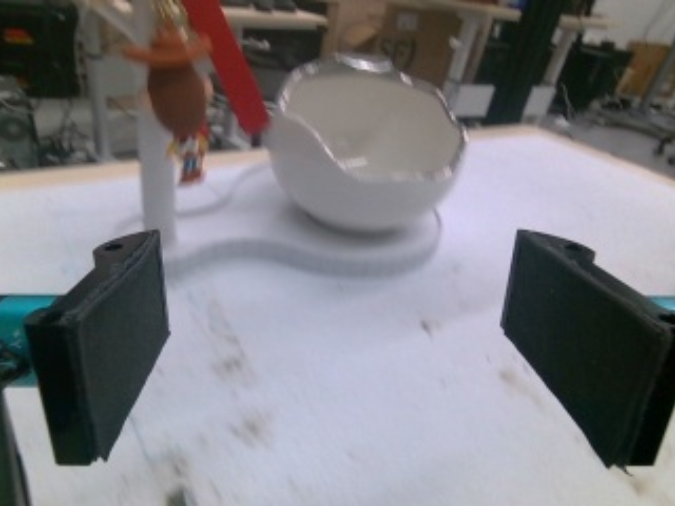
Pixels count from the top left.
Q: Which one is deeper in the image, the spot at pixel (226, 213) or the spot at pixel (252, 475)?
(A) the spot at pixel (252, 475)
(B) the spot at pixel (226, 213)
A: B
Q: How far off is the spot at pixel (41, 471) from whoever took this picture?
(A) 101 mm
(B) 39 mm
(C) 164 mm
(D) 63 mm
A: C
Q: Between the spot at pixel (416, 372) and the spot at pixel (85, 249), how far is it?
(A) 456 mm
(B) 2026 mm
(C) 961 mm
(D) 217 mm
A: D
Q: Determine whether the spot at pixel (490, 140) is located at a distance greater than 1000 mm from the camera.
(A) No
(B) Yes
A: A
